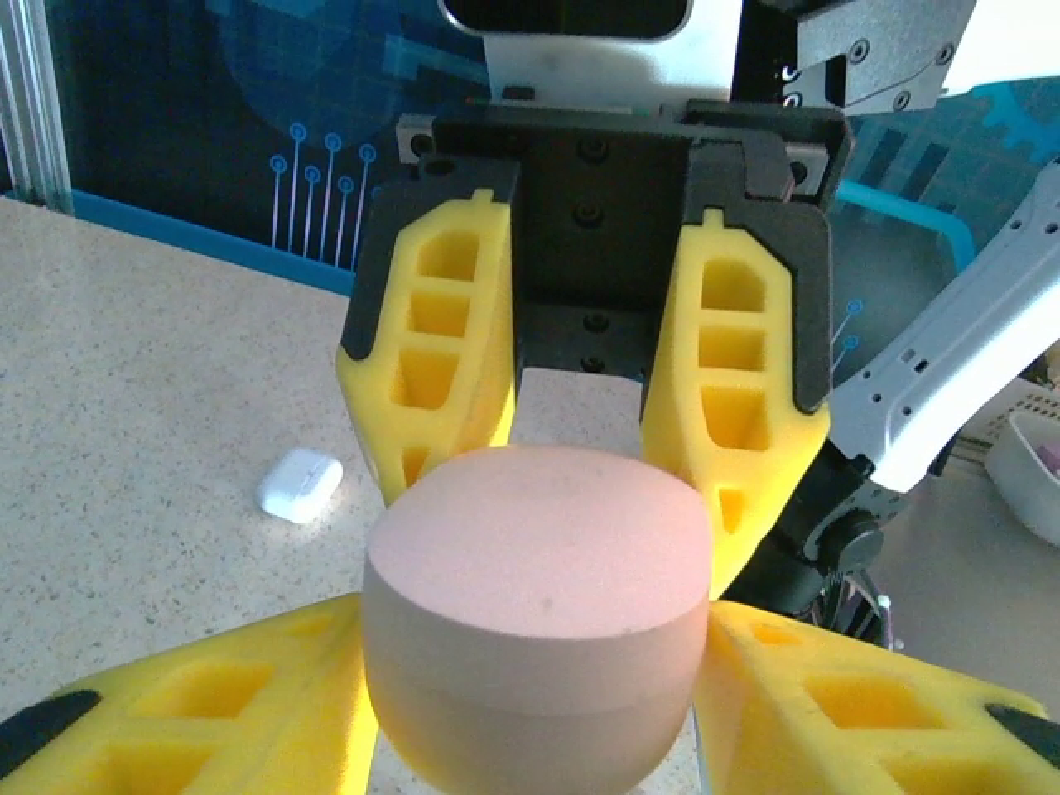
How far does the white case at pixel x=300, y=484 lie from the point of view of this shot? Approximately 426 millimetres.
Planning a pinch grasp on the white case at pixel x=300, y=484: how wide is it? Approximately 43 millimetres.
